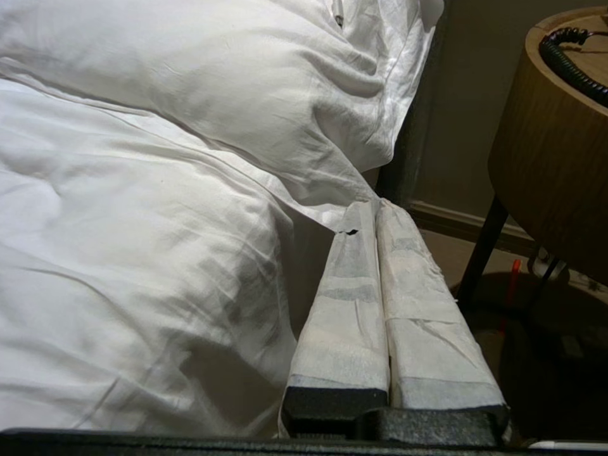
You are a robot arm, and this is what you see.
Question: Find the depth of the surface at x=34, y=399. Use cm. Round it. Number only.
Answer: 20

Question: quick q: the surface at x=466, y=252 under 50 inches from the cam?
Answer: Yes.

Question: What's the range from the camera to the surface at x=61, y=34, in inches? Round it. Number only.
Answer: 14

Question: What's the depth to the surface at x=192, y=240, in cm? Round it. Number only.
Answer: 28

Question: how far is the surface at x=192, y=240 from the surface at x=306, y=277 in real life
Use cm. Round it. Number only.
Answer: 14

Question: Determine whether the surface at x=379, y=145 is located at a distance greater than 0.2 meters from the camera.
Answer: Yes.

